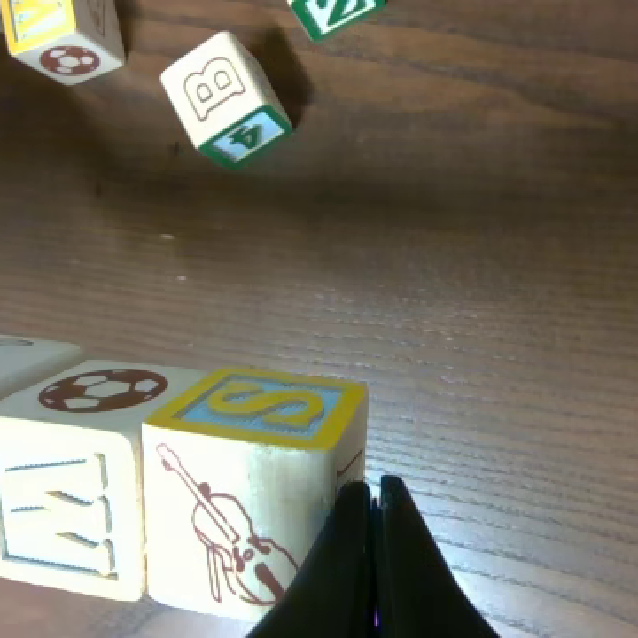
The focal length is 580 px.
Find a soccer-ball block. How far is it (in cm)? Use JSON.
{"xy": [54, 436], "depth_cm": 9.5}
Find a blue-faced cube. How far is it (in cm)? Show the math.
Position in the image: (215, 82)
Edge pixels: (193, 50), (256, 155)
Size in the image = sqrt((256 - 193)**2 + (155 - 50)**2) = 122 px
True size ~ 4.0 cm
Distance from the camera = focal length * true size / size in the image = 580 * 4.0 / 122 = 19.0 cm
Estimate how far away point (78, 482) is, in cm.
9.5
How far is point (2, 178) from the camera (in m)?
0.24
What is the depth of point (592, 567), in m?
0.19
